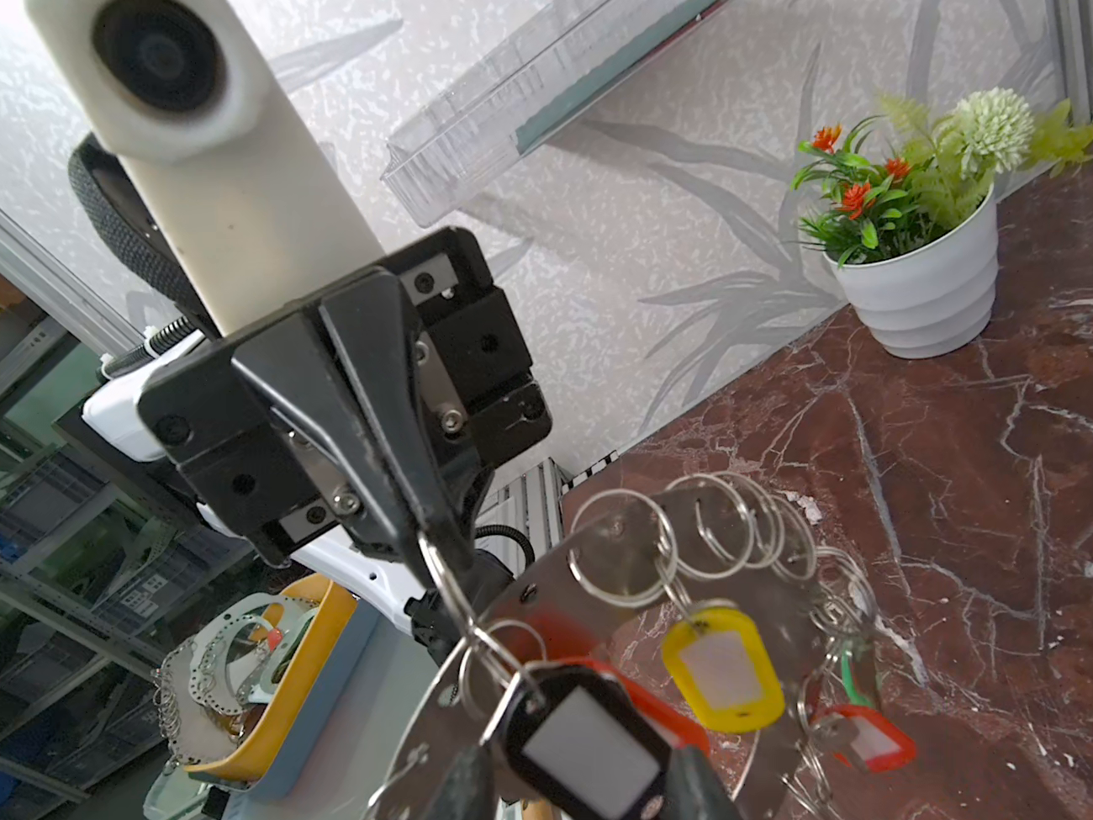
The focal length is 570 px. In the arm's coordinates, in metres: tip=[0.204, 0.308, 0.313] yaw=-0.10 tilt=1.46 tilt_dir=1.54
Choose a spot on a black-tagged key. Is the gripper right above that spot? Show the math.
Black-tagged key: at (578, 743)
Where the gripper would land: (614, 812)
Gap right in the picture ≈ 0.000 m
Gap up in the picture ≈ 0.005 m
Picture right, in the arm's axes = (cos(yaw), sin(yaw)) = (cos(-0.10), sin(-0.10)) = (0.995, -0.100)
Picture up, in the arm's axes = (-sin(yaw), cos(yaw)) = (0.100, 0.995)
Move = gap right × picture right + gap up × picture up = 0.000 × (0.995, -0.100) + 0.005 × (0.100, 0.995) = (0.001, 0.005) m
Target = tip + move = (0.204, 0.308) + (0.001, 0.005) = (0.205, 0.313) m
Length of the move = √(0.001² + 0.005²) = 0.005 m
Lined up (within 0.02 m)? 0.005 < 0.02, so yes
